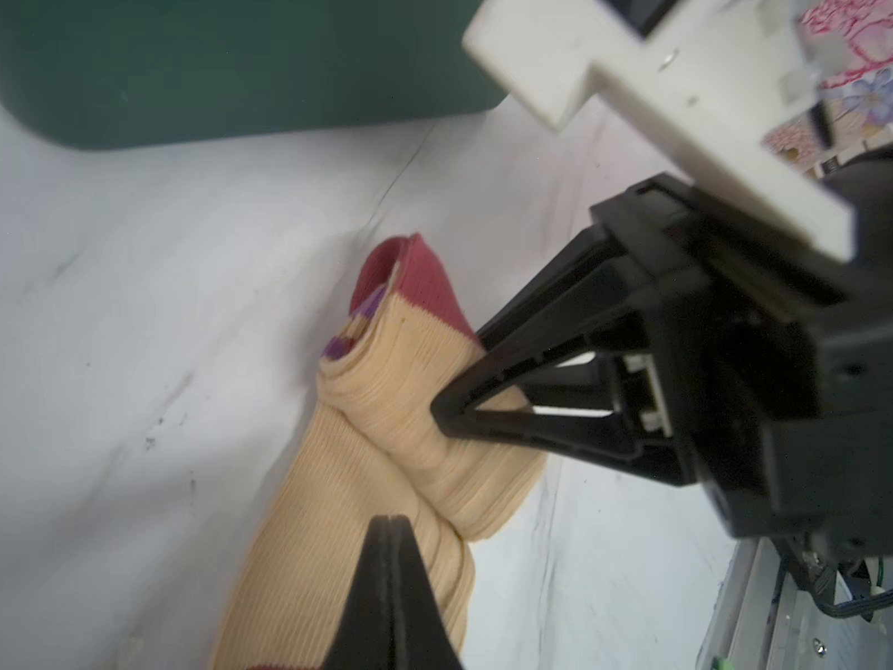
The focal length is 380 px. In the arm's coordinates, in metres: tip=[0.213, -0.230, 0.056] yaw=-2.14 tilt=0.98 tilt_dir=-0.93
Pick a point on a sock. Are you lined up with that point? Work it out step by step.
Sock: at (379, 462)
Where the gripper would land if lowered straight down: (332, 534)
Error right in the picture ≈ 0.016 m
Error up in the picture ≈ 0.022 m
Picture right, in the arm's axes = (cos(yaw), sin(yaw)) = (cos(-2.14), sin(-2.14)) = (-0.539, -0.842)
Picture up, in the arm's axes = (-sin(yaw), cos(yaw)) = (0.842, -0.539)
Move = error right · picture right + error up · picture up = 0.016 · (-0.539, -0.842) + 0.022 · (0.842, -0.539) = (0.010, -0.025) m
New position = tip + move = (0.213, -0.230) + (0.010, -0.025) = (0.223, -0.255) m
Length of the move = √(0.010² + (-0.025)²) = 0.027 m
Lined up (within 0.02 m)? 0.027 ≥ 0.02, so no
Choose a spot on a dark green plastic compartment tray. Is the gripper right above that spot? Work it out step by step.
Dark green plastic compartment tray: at (107, 73)
Where the gripper would land if lowered straight down: (332, 534)
Error right in the picture ≈ -0.088 m
Error up in the picture ≈ 0.119 m
Picture right, in the arm's axes = (cos(yaw), sin(yaw)) = (cos(-2.14), sin(-2.14)) = (-0.539, -0.842)
Picture up, in the arm's axes = (-sin(yaw), cos(yaw)) = (0.842, -0.539)
Move = error right · picture right + error up · picture up = -0.088 · (-0.539, -0.842) + 0.119 · (0.842, -0.539) = (0.148, 0.010) m
New position = tip + move = (0.213, -0.230) + (0.148, 0.010) = (0.361, -0.220) m
Length of the move = √(0.148² + 0.010²) = 0.148 m
Lined up (within 0.02 m)? 0.148 ≥ 0.02, so no
